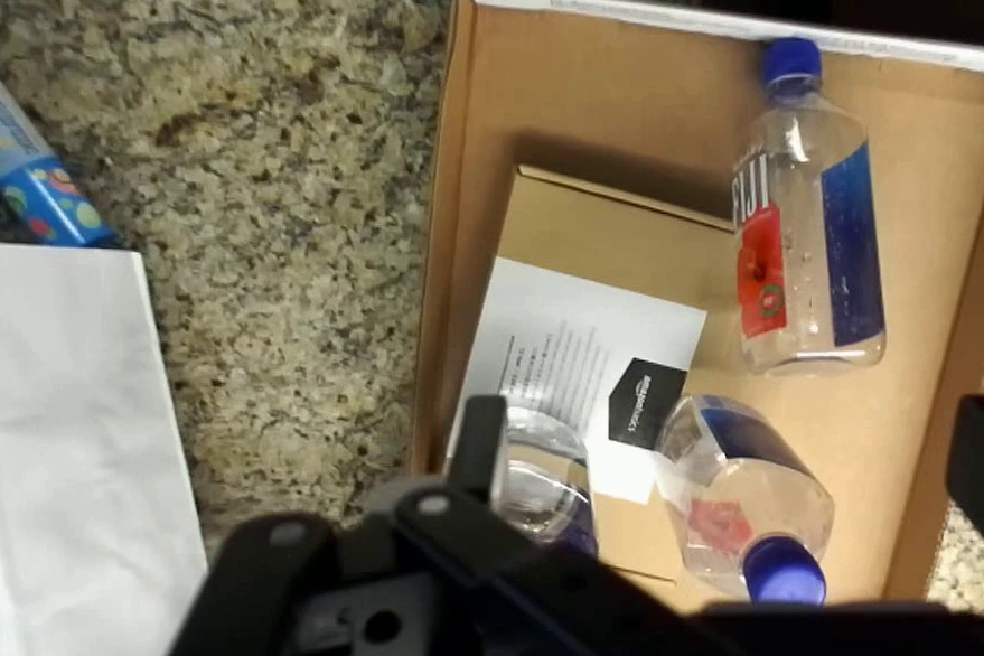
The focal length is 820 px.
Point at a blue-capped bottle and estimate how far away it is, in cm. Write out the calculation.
Pixel: (803, 198)
Opposite edges: (733, 210), (872, 198)
Size in pixels = sqrt((872 - 733)**2 + (210 - 198)**2) = 140 px
Real size ~ 6.8 cm
Distance = focal length * real size / size in pixels = 820 * 6.8 / 140 = 39.8 cm
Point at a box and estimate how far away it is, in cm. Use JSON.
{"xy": [603, 86], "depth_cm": 46.6}
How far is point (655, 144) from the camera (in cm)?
47.4
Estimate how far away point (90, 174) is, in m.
0.48
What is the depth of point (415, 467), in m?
0.50
